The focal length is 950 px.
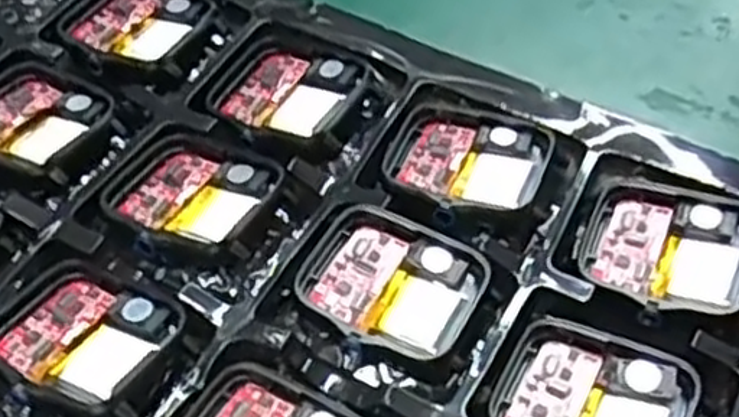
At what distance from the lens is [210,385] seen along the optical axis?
22.1 centimetres

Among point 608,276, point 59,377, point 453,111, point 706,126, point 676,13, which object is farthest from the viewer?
point 676,13

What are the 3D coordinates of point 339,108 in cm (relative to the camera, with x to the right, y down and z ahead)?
(-0.8, -2.8, 27.3)

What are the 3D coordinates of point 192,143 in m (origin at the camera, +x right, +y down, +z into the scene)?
(-0.049, -0.018, 0.265)

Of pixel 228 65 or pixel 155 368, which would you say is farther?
pixel 228 65

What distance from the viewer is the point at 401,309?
0.767 feet

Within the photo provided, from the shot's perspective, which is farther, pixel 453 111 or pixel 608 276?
pixel 453 111

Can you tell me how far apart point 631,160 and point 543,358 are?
6.7 centimetres

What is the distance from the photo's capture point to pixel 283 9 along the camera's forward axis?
0.296 m

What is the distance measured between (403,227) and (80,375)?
0.286 ft

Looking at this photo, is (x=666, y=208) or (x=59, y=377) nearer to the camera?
(x=59, y=377)

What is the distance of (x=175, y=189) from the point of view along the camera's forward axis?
0.255m

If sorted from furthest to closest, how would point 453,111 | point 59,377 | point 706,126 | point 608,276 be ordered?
point 706,126
point 453,111
point 608,276
point 59,377

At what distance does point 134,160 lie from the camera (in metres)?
0.263

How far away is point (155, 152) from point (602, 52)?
0.521ft

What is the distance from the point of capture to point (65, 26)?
29.3 centimetres

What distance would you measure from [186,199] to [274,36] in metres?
0.066

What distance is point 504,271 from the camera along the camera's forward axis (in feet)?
0.790

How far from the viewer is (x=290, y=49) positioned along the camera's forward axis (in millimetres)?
289

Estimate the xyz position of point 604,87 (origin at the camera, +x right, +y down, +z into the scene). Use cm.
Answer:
(7.8, -4.1, 32.1)

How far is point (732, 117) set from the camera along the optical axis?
31.2cm

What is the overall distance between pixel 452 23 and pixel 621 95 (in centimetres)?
6.4
